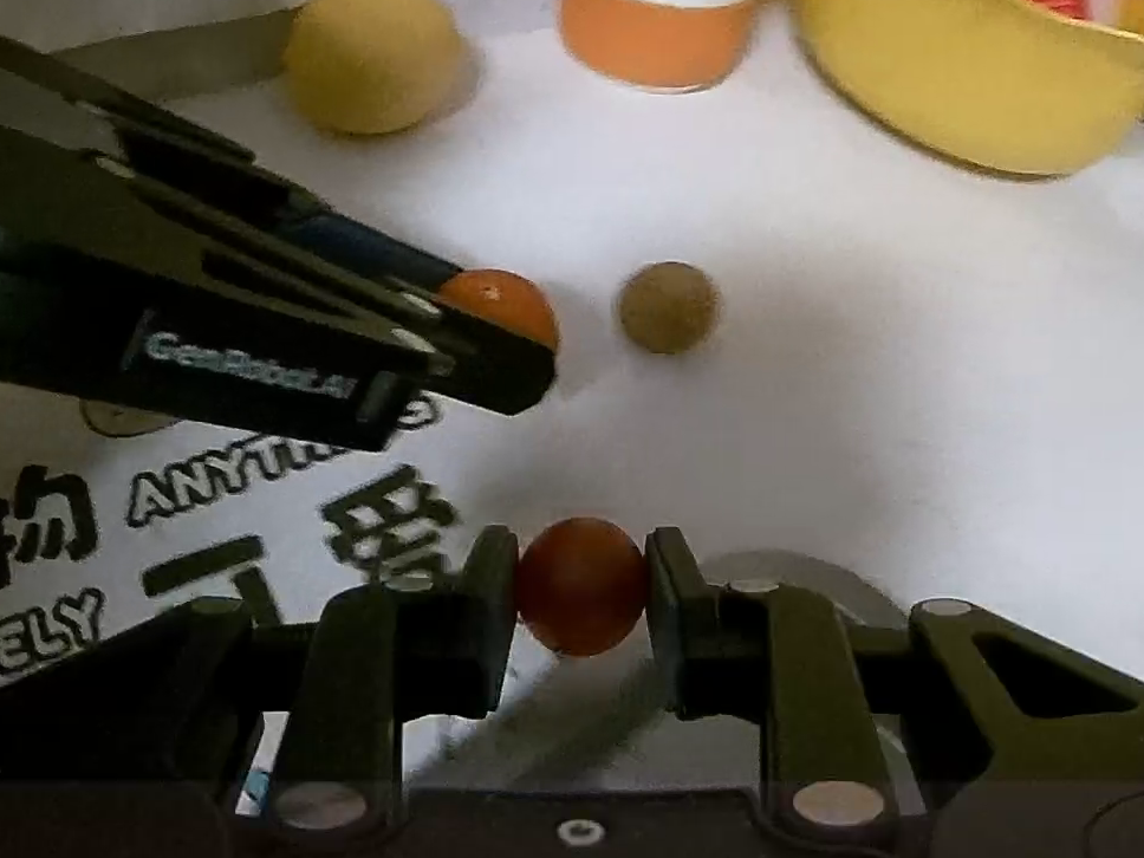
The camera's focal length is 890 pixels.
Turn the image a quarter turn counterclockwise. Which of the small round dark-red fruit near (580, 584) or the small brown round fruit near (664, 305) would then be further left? the small brown round fruit
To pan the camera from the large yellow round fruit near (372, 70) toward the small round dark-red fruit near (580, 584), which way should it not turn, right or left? left
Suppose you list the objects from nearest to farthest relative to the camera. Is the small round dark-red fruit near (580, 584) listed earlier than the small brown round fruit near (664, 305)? yes
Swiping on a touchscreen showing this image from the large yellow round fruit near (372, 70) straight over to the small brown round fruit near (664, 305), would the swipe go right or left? right
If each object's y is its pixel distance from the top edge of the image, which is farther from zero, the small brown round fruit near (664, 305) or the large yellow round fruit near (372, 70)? the small brown round fruit
